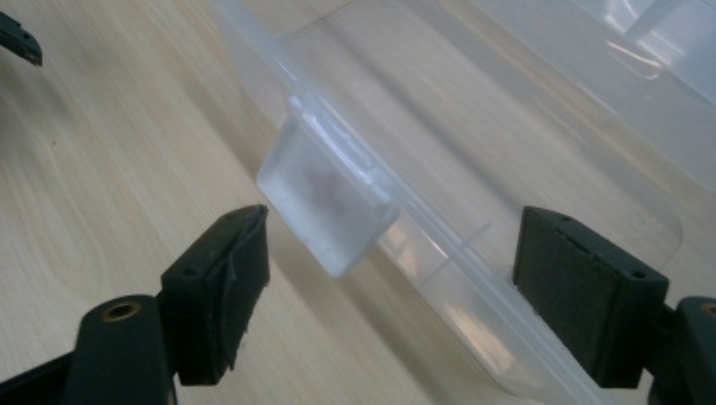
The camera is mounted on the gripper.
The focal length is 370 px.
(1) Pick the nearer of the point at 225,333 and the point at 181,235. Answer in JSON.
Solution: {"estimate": "point at 225,333"}
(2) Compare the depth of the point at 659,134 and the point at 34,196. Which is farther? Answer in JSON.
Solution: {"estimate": "point at 659,134"}
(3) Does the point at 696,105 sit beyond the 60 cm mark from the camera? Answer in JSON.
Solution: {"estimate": false}
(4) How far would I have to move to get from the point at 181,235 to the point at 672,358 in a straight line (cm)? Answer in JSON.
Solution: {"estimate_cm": 23.6}
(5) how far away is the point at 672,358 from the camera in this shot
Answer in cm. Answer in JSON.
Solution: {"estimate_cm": 6.3}
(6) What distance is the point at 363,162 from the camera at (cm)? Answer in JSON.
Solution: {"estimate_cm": 14.3}
